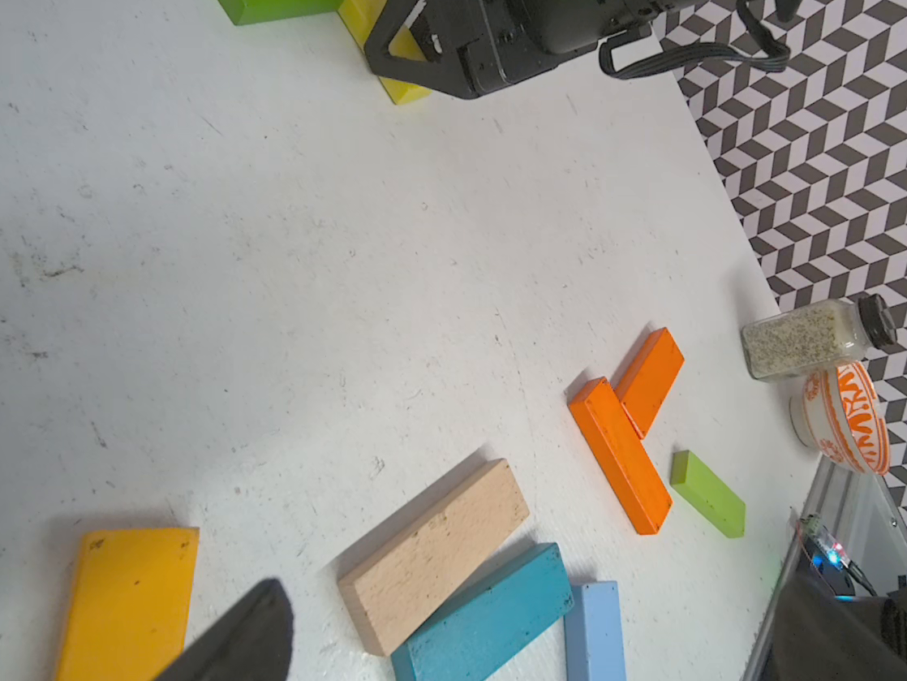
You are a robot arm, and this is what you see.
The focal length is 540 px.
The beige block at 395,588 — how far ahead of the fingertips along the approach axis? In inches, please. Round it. 3 in
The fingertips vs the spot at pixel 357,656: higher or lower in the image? Higher
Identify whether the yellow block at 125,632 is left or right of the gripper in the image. Left
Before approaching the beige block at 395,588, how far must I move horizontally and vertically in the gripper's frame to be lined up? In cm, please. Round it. 4 cm to the left; 11 cm down
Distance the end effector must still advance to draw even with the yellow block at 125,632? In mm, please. 33 mm
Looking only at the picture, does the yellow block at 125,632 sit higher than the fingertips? No
